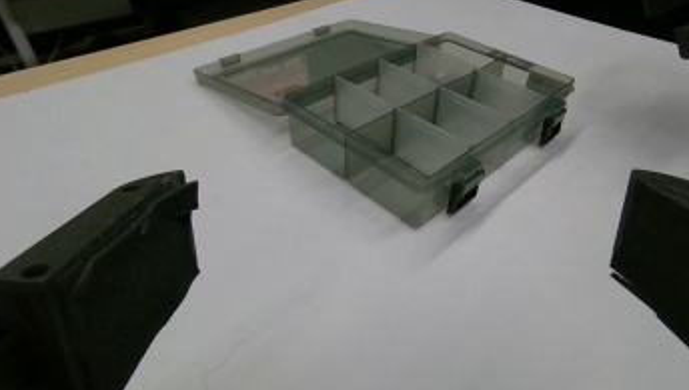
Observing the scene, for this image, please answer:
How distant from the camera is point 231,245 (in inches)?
10.10

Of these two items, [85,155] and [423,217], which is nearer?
[423,217]

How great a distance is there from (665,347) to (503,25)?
1.499ft

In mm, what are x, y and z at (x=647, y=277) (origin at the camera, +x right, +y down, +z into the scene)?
(60, 16, 81)

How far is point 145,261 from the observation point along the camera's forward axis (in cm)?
7.8

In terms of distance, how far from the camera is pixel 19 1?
136.9 cm

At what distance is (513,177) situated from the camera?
30.7 centimetres

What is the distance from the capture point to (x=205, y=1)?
1.16 m

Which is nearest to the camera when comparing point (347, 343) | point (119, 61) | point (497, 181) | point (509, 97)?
point (347, 343)

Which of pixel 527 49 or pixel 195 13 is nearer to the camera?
pixel 527 49

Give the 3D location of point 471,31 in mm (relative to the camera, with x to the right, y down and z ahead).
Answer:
(160, -206, 528)

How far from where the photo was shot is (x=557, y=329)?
214 millimetres

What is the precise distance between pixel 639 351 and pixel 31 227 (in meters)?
0.34

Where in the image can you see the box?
[423, 121]

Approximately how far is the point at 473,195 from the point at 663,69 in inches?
13.97

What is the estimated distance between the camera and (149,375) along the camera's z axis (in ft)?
0.65

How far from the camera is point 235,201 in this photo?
0.28 metres

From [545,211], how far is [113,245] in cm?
27.0
